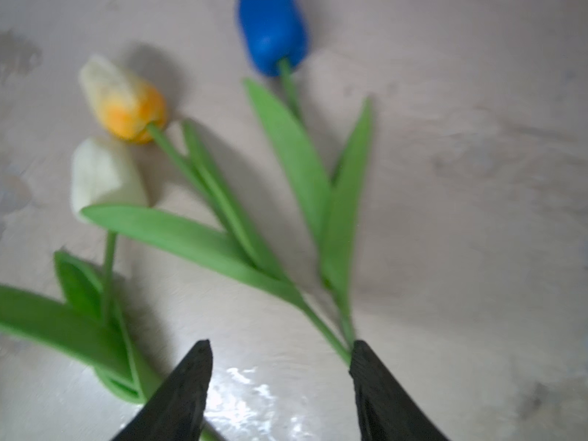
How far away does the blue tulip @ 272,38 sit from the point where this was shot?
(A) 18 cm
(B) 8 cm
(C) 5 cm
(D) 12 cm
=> (D) 12 cm
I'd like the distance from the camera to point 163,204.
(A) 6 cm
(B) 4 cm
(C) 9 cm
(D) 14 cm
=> (D) 14 cm
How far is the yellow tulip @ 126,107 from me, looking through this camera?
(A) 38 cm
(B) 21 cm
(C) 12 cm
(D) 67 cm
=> (C) 12 cm
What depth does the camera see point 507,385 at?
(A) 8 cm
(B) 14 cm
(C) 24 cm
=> (B) 14 cm
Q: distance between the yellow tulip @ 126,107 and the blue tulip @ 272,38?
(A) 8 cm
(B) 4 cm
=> (A) 8 cm
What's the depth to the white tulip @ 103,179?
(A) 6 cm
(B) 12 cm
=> (B) 12 cm
